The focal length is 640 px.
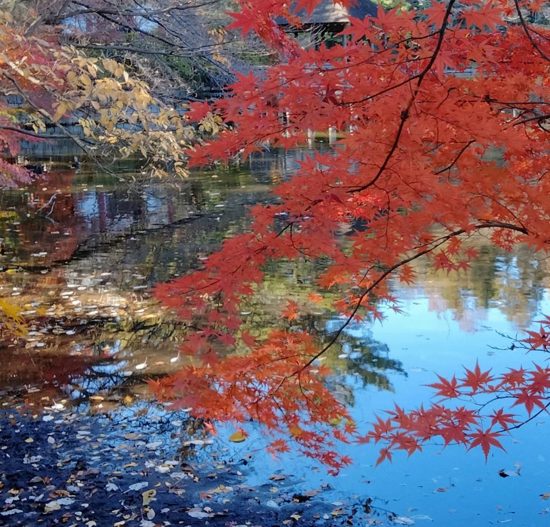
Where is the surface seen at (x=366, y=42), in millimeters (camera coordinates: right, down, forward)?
(384, -930, 2719)

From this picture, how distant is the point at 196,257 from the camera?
8.56m

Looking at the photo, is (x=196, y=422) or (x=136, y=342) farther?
(x=136, y=342)

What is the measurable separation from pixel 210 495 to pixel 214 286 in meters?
1.37

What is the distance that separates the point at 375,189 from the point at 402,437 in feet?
3.51

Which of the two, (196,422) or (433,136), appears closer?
(433,136)

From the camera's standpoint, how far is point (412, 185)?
2479mm

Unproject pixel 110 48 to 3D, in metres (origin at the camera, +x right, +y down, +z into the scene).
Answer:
(-1.47, -1.93, 5.79)

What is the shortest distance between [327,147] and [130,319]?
1408cm

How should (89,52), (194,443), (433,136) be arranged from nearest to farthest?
(433,136) < (194,443) < (89,52)

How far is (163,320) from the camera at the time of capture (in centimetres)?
638

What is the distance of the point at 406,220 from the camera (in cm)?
293

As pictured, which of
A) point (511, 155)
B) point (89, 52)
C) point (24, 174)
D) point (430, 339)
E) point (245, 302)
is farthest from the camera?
point (24, 174)

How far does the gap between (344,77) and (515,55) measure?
1329 mm

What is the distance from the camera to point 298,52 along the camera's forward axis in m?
3.33

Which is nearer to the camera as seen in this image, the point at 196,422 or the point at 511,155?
the point at 511,155

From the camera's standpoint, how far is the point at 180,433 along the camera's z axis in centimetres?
426

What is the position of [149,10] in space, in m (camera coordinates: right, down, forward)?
(-1.34, -2.70, 6.89)

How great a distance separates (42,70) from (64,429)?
2.33 metres

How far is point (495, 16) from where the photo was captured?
1906 mm

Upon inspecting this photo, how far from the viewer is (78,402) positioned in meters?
4.73

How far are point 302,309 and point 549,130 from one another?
3579 mm

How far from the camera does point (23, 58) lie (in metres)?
3.60
